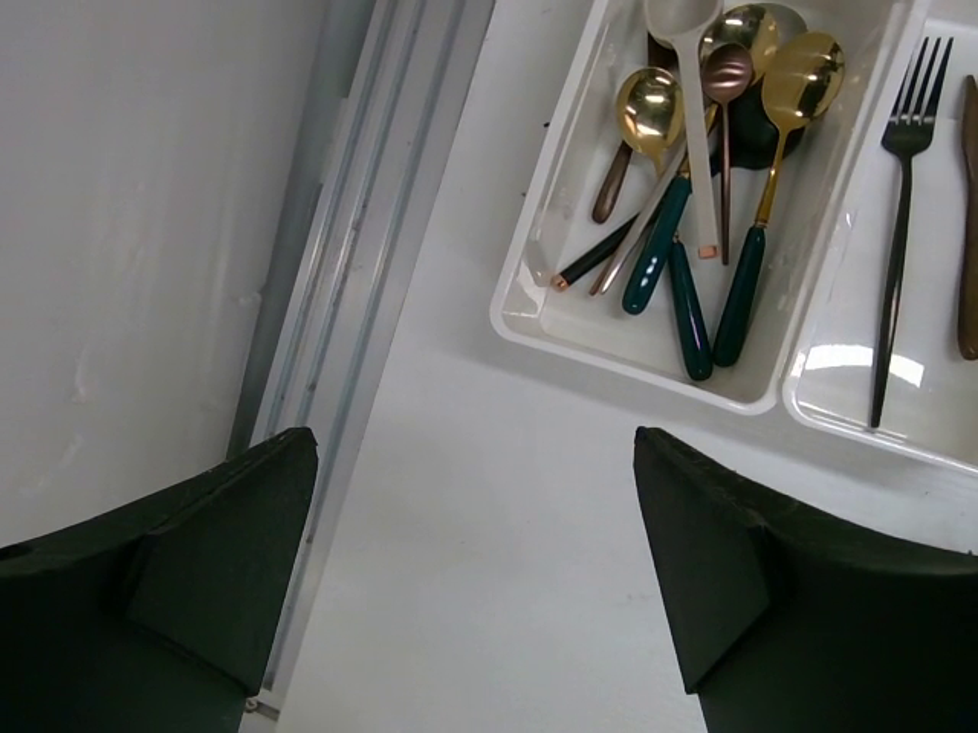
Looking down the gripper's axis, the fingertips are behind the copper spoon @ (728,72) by 26 centimeters.
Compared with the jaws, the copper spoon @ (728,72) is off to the right.
